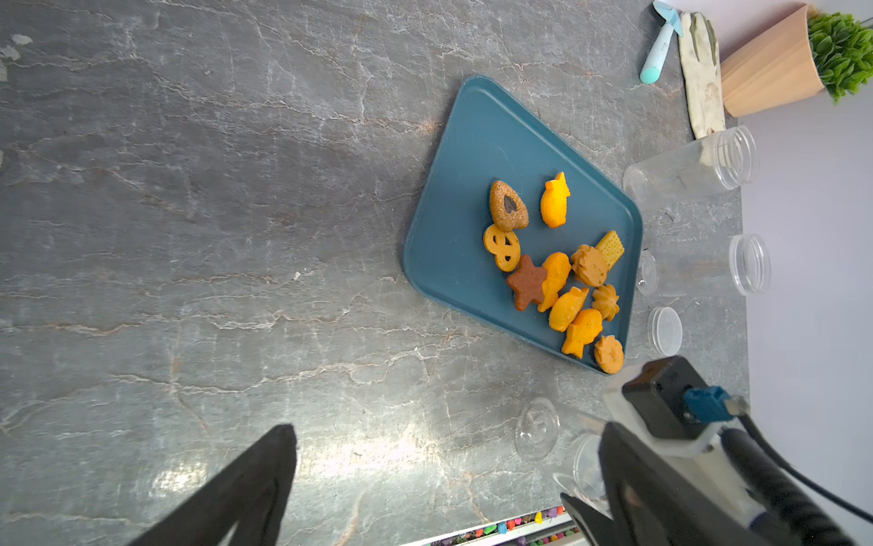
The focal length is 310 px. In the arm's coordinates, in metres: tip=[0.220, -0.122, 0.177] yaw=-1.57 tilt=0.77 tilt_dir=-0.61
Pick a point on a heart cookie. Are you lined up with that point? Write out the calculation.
Heart cookie: pixel (508, 205)
Spot straight below the gripper: (338, 367)
Gap right in the picture ≈ 0.153 m
Gap up in the picture ≈ 0.138 m
Picture right, in the arm's axes = (cos(yaw), sin(yaw)) = (cos(-1.57), sin(-1.57)) = (0.001, -1.000)
Picture up, in the arm's axes = (-sin(yaw), cos(yaw)) = (1.000, 0.001)
Move = gap right × picture right + gap up × picture up = 0.153 × (0.001, -1.000) + 0.138 × (1.000, 0.001) = (0.138, -0.153) m
Goal = tip + move = (0.220, -0.122) + (0.138, -0.153) = (0.358, -0.275) m
Distance to move = √(0.138² + (-0.153)²) = 0.206 m
Lined up (within 0.02 m)? 0.206 ≥ 0.02, so no
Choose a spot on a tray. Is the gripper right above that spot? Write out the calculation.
Tray: pixel (483, 155)
Spot straight below the gripper: (338, 367)
Gap right in the picture ≈ 0.130 m
Gap up in the picture ≈ 0.186 m
Picture right, in the arm's axes = (cos(yaw), sin(yaw)) = (cos(-1.57), sin(-1.57)) = (0.001, -1.000)
Picture up, in the arm's axes = (-sin(yaw), cos(yaw)) = (1.000, 0.001)
Move = gap right × picture right + gap up × picture up = 0.130 × (0.001, -1.000) + 0.186 × (1.000, 0.001) = (0.186, -0.130) m
Goal = tip + move = (0.220, -0.122) + (0.186, -0.130) = (0.406, -0.252) m
Distance to move = √(0.186² + (-0.130)²) = 0.227 m
Lined up (within 0.02 m)? 0.227 ≥ 0.02, so no
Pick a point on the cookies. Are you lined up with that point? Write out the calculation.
Cookies: pixel (558, 278)
Spot straight below the gripper: (338, 367)
Gap right in the picture ≈ 0.214 m
Gap up in the picture ≈ 0.073 m
Picture right, in the arm's axes = (cos(yaw), sin(yaw)) = (cos(-1.57), sin(-1.57)) = (0.001, -1.000)
Picture up, in the arm's axes = (-sin(yaw), cos(yaw)) = (1.000, 0.001)
Move = gap right × picture right + gap up × picture up = 0.214 × (0.001, -1.000) + 0.073 × (1.000, 0.001) = (0.073, -0.214) m
Goal = tip + move = (0.220, -0.122) + (0.073, -0.214) = (0.293, -0.336) m
Distance to move = √(0.073² + (-0.214)²) = 0.226 m
Lined up (within 0.02 m)? 0.226 ≥ 0.02, so no
